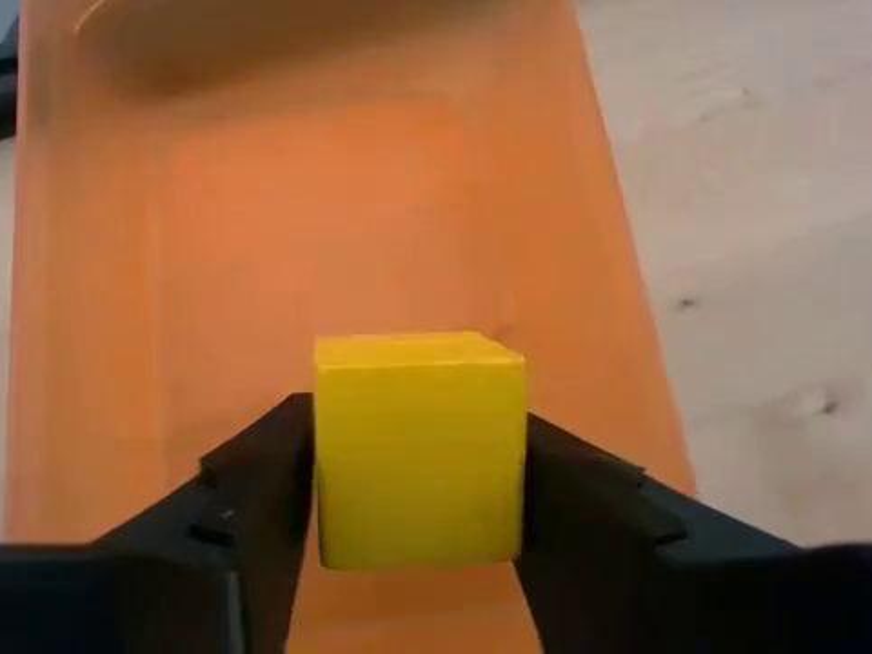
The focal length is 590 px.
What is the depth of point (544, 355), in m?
0.179
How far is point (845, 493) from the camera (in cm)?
16.8
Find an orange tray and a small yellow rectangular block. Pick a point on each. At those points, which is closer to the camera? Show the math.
Orange tray: at (317, 169), depth ≈ 19.6 cm
Small yellow rectangular block: at (422, 407), depth ≈ 8.4 cm
Compare the depths: 8.4 < 19.6
Answer: small yellow rectangular block
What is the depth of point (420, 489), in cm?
8.4
